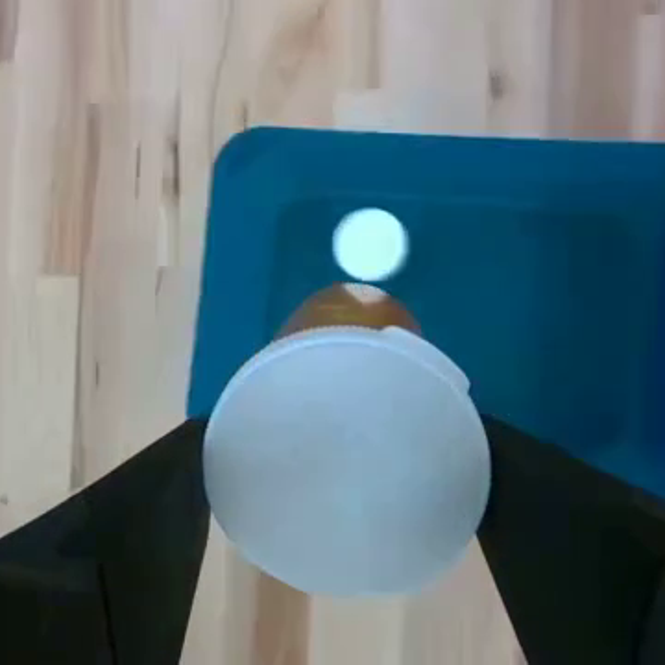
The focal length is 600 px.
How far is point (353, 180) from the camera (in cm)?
27.5
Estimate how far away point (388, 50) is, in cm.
28.2
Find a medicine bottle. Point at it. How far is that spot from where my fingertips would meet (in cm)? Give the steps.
Where the fingertips would meet: at (334, 443), depth ≈ 11.0 cm
Medicine bottle: at (348, 459), depth ≈ 9.2 cm
Forward = object depth - fingertip depth = 9.2 - 11.0 = -1.8 cm
Right of the fingertips ≈ 0.1 cm
Down from the fingertips ≈ -0.1 cm
Straight-line distance = sqrt(forward^2 + right^2 + down^2) = sqrt((-1.8)^2 + 0.1^2 + (-0.1)^2) = 1.8 cm
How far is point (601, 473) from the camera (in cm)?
7.9
